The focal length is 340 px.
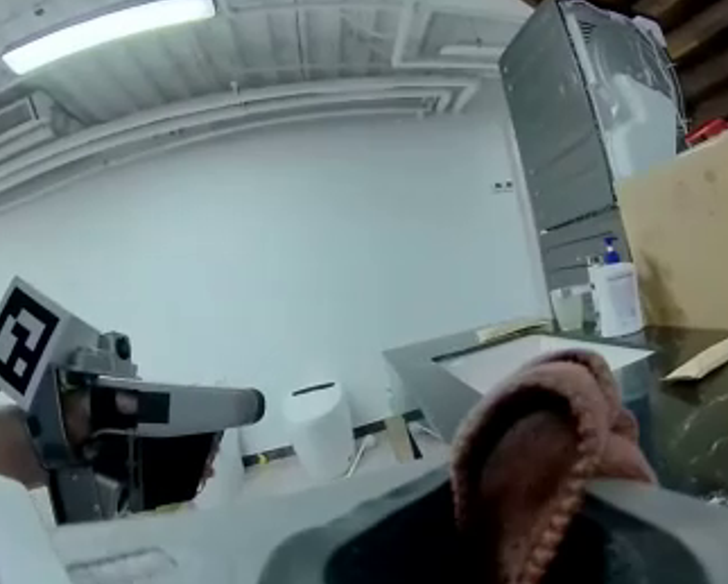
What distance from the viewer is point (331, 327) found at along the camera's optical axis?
273.5cm

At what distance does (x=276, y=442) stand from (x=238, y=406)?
2.757 metres

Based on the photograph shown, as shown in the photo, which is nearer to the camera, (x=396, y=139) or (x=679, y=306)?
(x=679, y=306)

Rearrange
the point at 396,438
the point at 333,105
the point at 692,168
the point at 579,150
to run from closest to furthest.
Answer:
the point at 692,168 → the point at 579,150 → the point at 396,438 → the point at 333,105

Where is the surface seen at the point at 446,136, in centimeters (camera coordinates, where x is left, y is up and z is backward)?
(-67.0, 138.7, -284.3)

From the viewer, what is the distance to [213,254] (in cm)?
272.8

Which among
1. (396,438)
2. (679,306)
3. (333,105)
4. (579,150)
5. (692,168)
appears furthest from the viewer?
(333,105)

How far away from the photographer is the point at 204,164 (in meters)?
2.749

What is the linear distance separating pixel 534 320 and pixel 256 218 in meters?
2.369

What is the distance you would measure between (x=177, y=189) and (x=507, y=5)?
2.720 meters

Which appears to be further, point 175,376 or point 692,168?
point 175,376

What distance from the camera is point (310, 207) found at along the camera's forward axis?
2768mm

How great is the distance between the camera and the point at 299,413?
7.229 ft

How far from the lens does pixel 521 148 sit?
1315mm

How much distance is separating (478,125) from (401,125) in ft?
2.378

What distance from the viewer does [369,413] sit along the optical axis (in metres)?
2.710

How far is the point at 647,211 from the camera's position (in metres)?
0.499

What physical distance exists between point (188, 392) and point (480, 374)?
1.748ft

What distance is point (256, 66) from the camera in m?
2.493

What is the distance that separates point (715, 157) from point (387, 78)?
2.473 meters

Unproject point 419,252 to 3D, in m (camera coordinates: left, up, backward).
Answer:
(-0.442, 0.326, -2.788)

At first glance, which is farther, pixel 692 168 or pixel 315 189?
pixel 315 189

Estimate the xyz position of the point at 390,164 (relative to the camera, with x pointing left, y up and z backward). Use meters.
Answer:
(-0.181, 1.066, -2.808)
